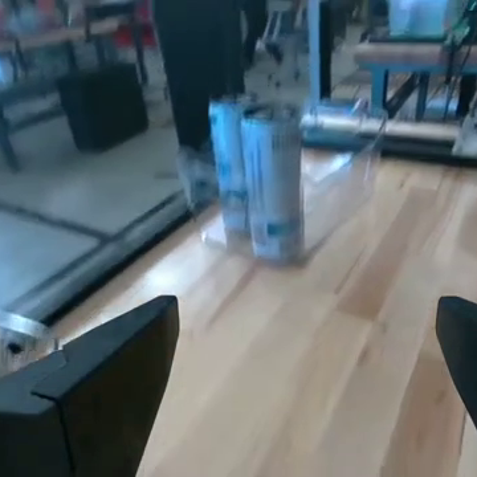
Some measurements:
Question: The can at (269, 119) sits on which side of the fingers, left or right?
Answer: left

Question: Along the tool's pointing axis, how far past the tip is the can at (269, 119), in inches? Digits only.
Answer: 12.4

